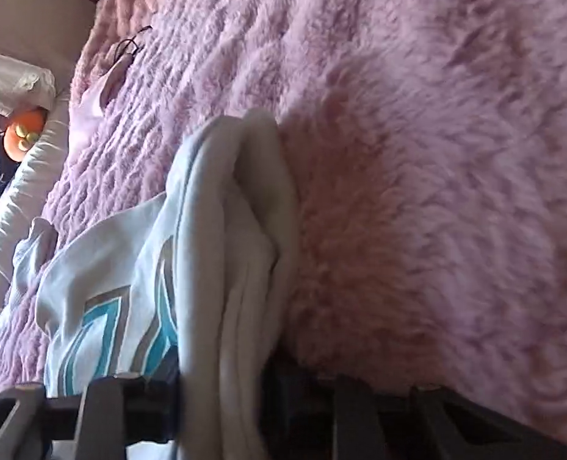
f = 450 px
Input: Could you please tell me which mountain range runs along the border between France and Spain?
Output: The Pyrenees run along the border between France and Spain.
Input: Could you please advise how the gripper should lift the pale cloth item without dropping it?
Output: Pinch a thick fold and lift slowly.
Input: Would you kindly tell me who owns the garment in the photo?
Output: I can't tell from the photo.
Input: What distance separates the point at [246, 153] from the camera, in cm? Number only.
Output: 13.9
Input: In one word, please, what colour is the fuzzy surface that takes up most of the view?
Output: Pink.
